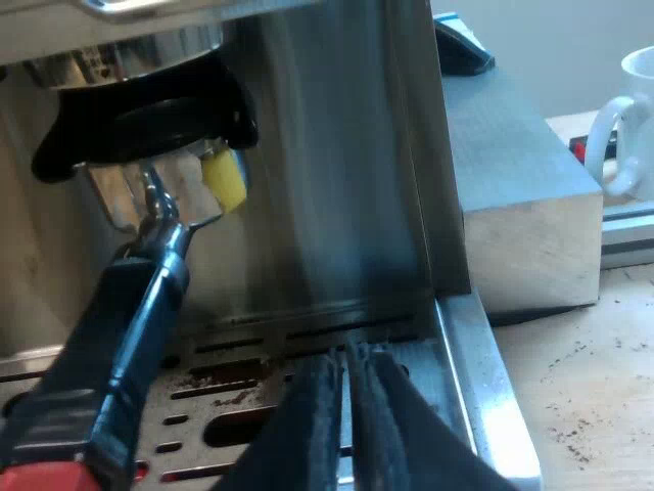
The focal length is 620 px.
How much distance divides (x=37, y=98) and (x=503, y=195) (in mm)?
242

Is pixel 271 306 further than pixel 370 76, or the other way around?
pixel 271 306

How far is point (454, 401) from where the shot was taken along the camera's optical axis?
0.870 ft

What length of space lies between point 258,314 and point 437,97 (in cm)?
14.7

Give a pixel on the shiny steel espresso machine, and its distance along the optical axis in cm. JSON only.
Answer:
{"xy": [337, 153], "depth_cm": 29.4}

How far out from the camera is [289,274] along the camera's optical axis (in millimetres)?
327

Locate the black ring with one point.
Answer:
(143,119)

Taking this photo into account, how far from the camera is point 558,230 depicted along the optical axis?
354 mm

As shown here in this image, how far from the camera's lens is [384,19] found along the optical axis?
0.27m

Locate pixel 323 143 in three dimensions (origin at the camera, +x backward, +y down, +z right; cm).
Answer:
(-29.1, -5.3, -0.6)

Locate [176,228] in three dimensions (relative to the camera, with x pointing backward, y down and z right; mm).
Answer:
(-225, -10, -57)

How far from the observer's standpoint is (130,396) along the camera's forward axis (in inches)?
6.53

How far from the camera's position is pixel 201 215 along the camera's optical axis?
231mm

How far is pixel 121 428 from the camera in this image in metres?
0.16

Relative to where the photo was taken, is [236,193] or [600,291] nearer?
[236,193]

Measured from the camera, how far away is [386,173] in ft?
0.98

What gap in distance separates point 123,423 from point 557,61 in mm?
1046

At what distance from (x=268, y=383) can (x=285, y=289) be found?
5.6 cm

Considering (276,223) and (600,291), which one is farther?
(600,291)
